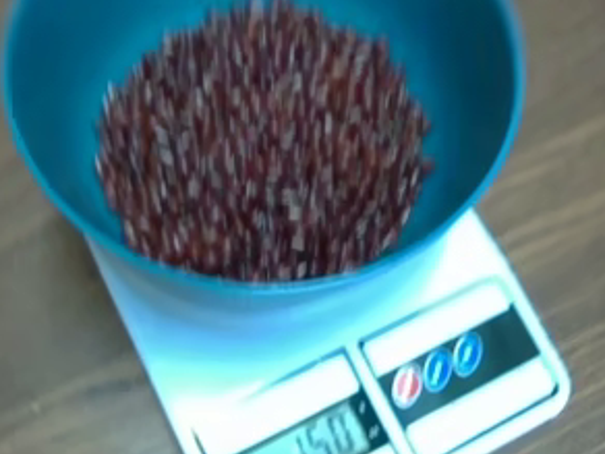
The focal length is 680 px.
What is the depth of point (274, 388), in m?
0.265
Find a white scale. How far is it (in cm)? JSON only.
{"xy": [166, 343], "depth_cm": 26.8}
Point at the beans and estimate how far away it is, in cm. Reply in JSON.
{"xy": [260, 135], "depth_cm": 26.1}
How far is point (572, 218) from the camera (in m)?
0.316
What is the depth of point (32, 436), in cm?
27.5
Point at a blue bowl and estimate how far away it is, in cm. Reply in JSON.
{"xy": [473, 81], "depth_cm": 24.5}
